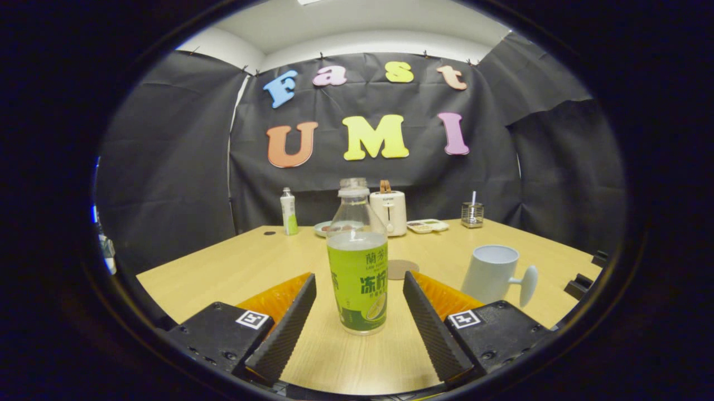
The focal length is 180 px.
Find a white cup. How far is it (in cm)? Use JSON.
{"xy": [489, 279], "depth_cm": 16.2}
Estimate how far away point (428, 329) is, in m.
0.073
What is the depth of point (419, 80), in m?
0.813
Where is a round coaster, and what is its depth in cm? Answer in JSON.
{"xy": [397, 266], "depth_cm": 37.0}
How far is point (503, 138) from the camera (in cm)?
79.0
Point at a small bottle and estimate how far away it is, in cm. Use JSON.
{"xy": [358, 231], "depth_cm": 15.2}
